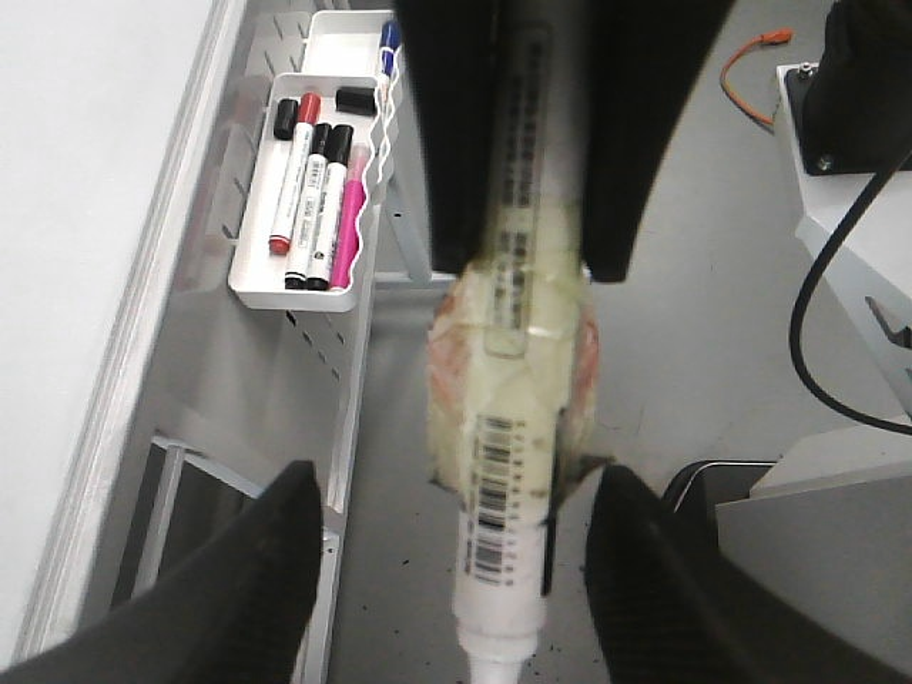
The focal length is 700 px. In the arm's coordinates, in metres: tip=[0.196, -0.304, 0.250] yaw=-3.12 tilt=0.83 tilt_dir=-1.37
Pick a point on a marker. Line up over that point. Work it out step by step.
Marker: at (500, 542)
Going straight down, the gripper lands at: (454, 513)
Offset right in the image: about 0.009 m
Offset up in the image: about -0.007 m
Image right, in the arm's axes = (cos(yaw), sin(yaw)) = (cos(-3.12), sin(-3.12)) = (-1.000, -0.022)
Image up, in the arm's axes = (-sin(yaw), cos(yaw)) = (0.022, -1.000)
Move = offset right * image right + offset up * image up = 0.009 * (-1.000, -0.022) + (-0.007) * (0.022, -1.000) = (-0.009, 0.007) m
New position = tip + move = (0.196, -0.304) + (-0.009, 0.007) = (0.187, -0.297) m
Distance to move = sqrt((-0.009)^2 + 0.007^2) = 0.011 m
Lined up to begin with (within 0.02 m)? 0.011 < 0.02, so yes
